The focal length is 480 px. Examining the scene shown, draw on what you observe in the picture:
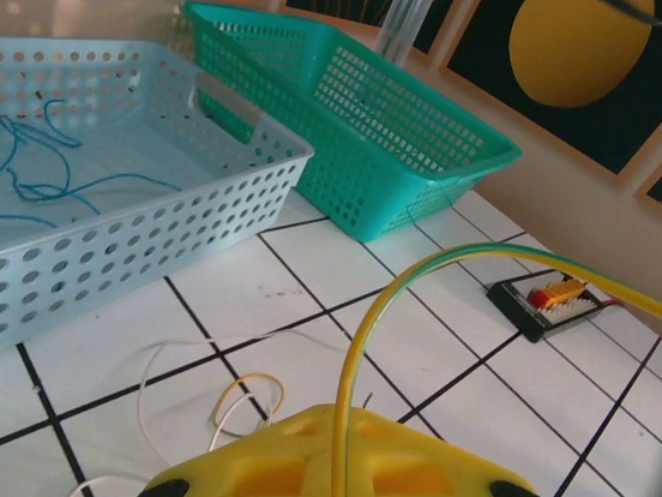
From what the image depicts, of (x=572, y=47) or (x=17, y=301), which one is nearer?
(x=17, y=301)

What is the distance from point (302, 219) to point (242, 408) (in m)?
0.223

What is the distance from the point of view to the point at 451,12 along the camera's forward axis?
746 millimetres

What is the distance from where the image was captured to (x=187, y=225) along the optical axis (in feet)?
1.028

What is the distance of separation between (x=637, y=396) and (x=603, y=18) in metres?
0.468

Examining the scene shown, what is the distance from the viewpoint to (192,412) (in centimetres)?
26.8

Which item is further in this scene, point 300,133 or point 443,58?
point 443,58

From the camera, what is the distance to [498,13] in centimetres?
69.8

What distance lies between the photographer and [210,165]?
45.4 cm

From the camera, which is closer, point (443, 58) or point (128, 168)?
point (128, 168)

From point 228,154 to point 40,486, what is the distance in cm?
30.3

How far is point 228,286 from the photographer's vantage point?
35.5 cm

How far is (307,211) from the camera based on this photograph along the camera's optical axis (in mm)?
477

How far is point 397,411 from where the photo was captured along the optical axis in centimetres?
32.5

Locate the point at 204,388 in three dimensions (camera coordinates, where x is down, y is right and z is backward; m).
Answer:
(0.084, -0.076, -0.282)

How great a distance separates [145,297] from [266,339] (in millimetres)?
87

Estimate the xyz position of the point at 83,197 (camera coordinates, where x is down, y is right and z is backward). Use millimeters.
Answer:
(-39, -192, -365)
